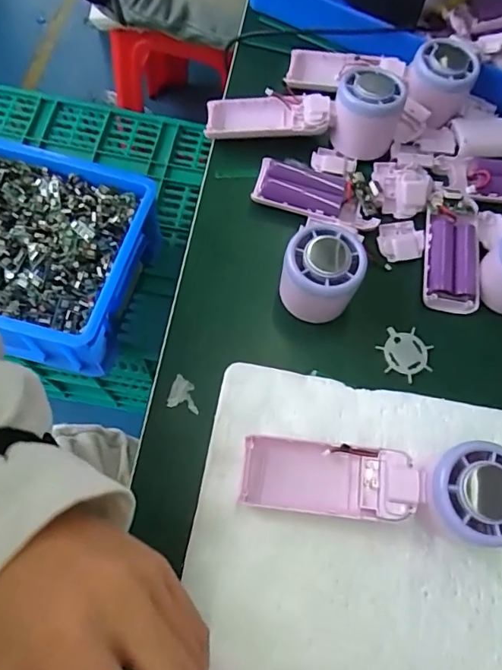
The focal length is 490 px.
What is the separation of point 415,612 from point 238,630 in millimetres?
106

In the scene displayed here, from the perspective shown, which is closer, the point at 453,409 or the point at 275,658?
the point at 275,658

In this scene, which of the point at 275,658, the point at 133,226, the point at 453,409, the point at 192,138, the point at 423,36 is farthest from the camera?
the point at 192,138

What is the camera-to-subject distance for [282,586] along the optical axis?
0.977 ft

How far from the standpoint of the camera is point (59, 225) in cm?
65.0

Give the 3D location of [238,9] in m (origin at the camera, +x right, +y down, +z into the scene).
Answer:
(-0.017, -0.441, 0.657)

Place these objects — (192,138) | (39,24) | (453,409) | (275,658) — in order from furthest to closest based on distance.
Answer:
(39,24)
(192,138)
(453,409)
(275,658)

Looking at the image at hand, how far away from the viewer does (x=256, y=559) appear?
304 millimetres

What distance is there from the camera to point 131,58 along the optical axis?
956 mm

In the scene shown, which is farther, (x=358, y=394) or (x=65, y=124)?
(x=65, y=124)

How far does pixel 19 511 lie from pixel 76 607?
5.7cm

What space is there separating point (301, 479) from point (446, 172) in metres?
0.297

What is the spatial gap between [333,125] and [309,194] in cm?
6.5

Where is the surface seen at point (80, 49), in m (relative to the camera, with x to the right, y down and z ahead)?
(-0.510, -0.855, 1.479)

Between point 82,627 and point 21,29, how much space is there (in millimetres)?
1664

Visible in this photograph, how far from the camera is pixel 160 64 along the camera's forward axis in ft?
3.771

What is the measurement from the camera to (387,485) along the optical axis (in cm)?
28.8

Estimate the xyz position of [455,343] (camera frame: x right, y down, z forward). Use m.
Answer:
(0.190, 0.008, 0.447)

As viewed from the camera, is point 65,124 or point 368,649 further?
point 65,124

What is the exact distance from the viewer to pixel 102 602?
0.210m

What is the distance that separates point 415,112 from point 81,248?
434mm

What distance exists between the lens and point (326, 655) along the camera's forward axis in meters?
0.282

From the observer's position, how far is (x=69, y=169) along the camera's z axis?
68.3 cm
